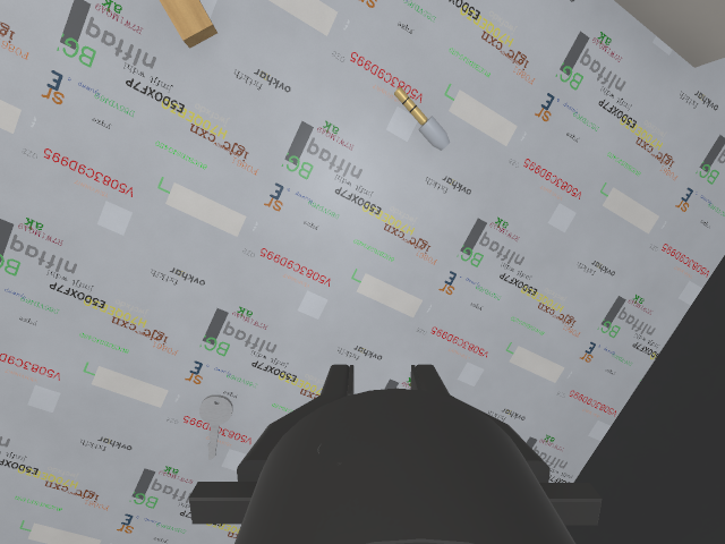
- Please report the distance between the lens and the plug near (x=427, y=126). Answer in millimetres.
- Approximately 247 mm.
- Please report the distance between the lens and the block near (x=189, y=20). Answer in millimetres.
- Approximately 217 mm.
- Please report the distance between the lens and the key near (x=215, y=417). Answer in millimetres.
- Approximately 285 mm.
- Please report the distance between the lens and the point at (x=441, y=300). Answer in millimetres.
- Approximately 291 mm.
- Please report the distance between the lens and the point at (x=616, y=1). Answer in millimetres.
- Approximately 256 mm.
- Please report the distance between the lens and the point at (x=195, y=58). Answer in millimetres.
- Approximately 232 mm.
